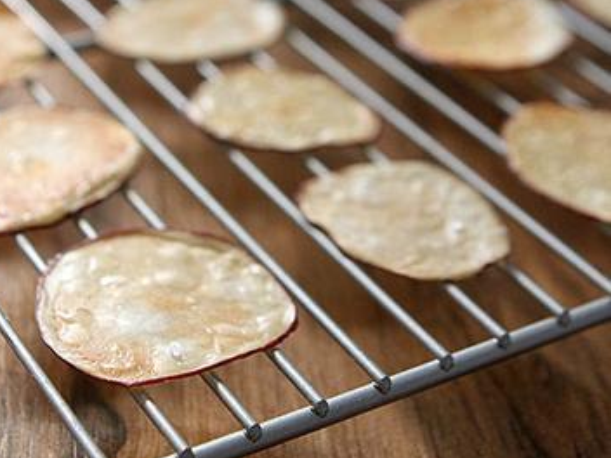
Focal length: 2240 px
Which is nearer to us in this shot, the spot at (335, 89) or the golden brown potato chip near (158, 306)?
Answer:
golden brown potato chip near (158, 306)
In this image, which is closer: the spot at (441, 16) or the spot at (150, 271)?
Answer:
spot at (150, 271)
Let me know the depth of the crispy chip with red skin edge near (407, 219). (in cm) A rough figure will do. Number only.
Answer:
44
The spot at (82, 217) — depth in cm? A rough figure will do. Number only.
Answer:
45
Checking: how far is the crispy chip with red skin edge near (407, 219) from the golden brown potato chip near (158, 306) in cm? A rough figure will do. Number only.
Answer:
6
